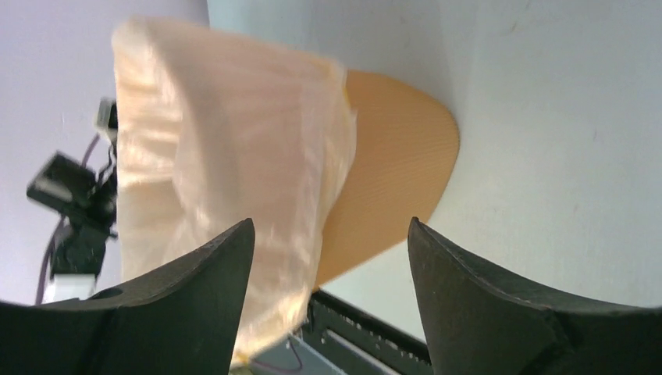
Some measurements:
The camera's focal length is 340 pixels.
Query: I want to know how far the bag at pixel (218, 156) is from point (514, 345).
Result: 7.0 in
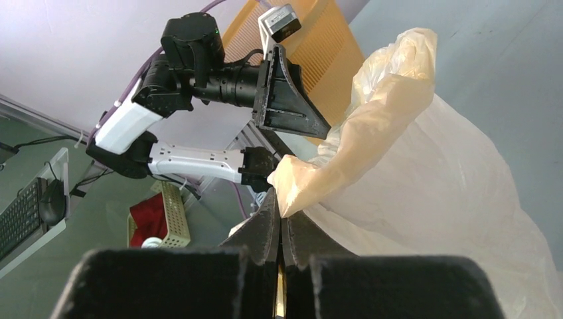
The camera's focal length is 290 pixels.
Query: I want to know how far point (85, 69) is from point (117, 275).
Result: 31.8 in
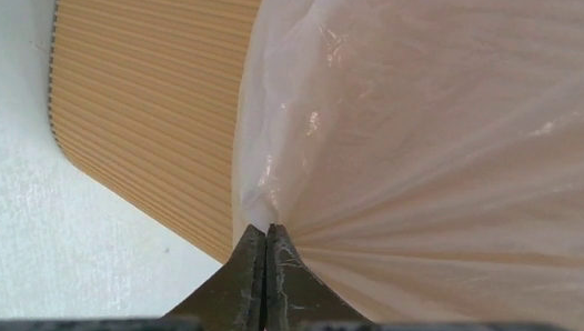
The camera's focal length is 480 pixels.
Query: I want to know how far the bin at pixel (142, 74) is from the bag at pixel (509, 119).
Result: 5.7 in
